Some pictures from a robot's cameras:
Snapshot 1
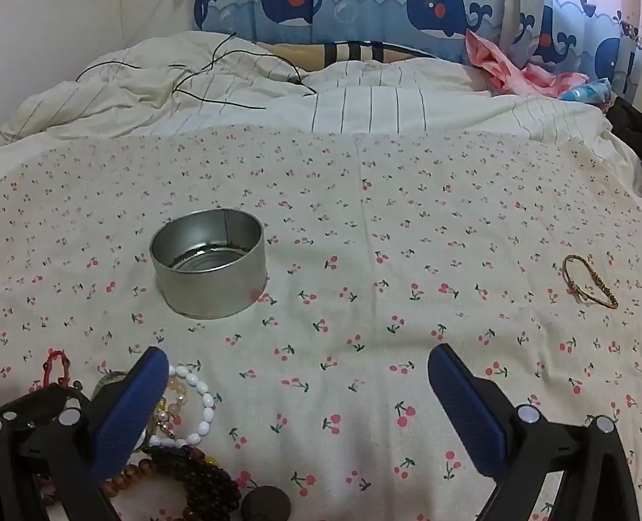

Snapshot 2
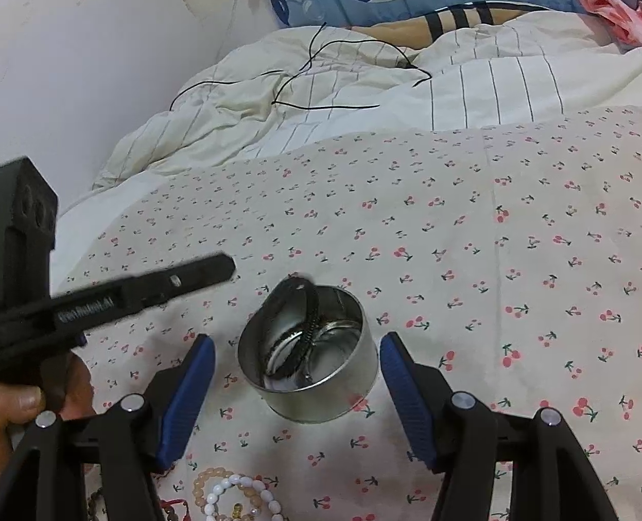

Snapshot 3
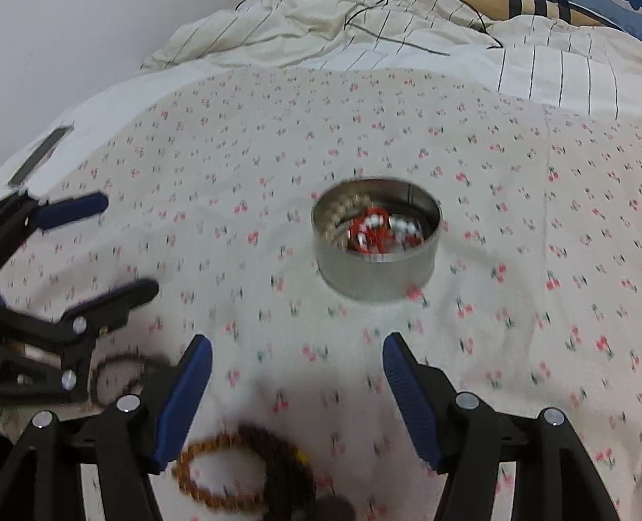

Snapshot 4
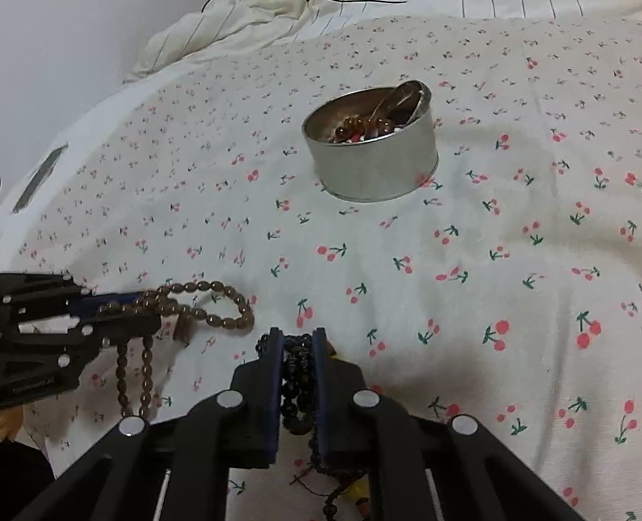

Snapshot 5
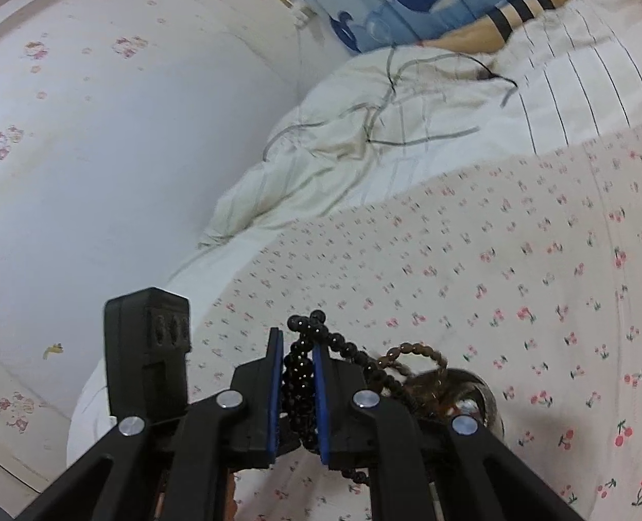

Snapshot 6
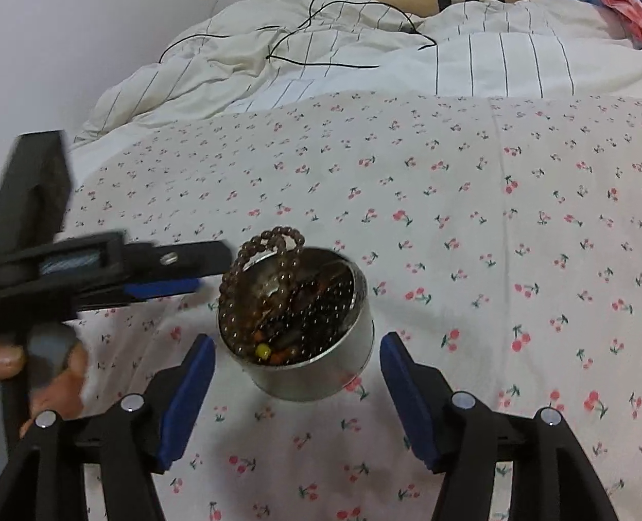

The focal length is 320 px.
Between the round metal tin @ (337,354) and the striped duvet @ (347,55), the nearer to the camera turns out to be the round metal tin.
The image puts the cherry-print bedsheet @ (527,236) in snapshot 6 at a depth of 0.21 m.
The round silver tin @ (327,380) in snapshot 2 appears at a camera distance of 0.18 m.
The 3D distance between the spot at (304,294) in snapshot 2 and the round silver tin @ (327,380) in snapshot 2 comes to 0.09 m.
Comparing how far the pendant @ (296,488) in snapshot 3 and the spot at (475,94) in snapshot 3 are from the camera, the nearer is the pendant @ (296,488) in snapshot 3.
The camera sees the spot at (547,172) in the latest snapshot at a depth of 0.23 m.
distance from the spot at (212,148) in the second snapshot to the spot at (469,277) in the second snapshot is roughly 0.63 m
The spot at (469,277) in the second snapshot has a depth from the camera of 0.24 m.
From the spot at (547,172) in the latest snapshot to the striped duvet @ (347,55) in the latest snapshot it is 0.47 m.
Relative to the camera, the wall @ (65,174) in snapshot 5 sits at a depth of 0.61 m.
